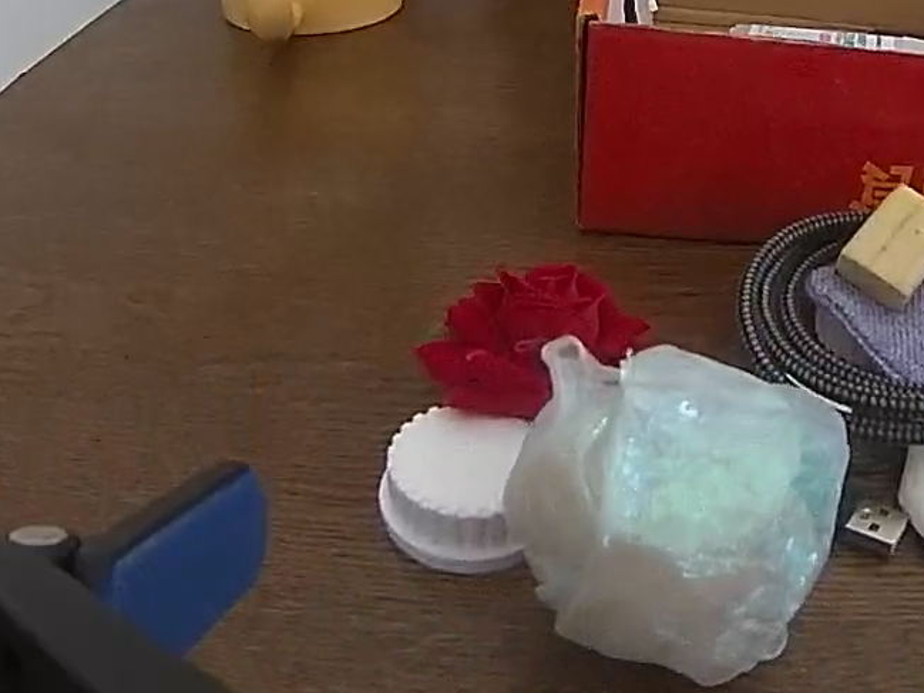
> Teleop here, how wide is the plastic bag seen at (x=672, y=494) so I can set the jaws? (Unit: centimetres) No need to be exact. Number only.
6
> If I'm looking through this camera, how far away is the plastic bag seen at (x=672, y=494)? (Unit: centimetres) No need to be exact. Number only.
17
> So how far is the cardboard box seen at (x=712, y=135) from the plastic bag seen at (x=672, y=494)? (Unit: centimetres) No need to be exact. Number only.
17
